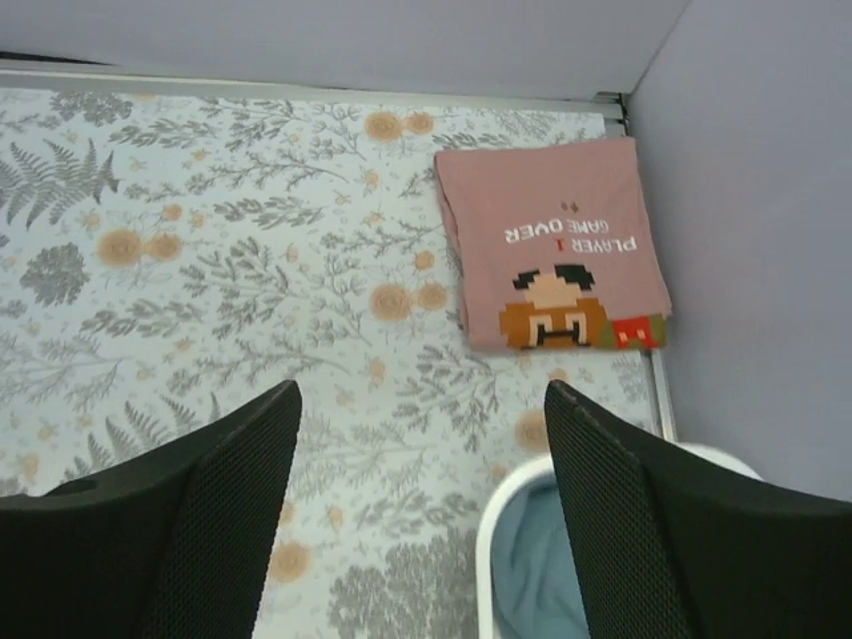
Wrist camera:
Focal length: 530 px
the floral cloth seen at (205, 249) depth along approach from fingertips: 29.5 cm
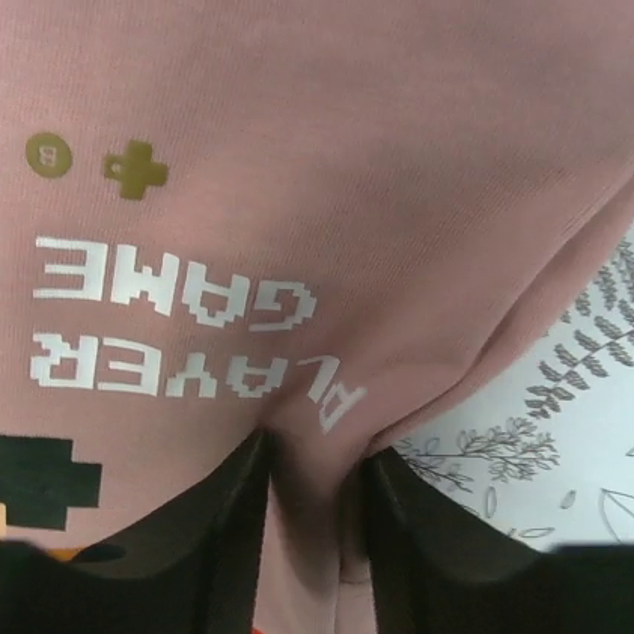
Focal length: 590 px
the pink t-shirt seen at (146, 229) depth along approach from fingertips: 0.6 cm
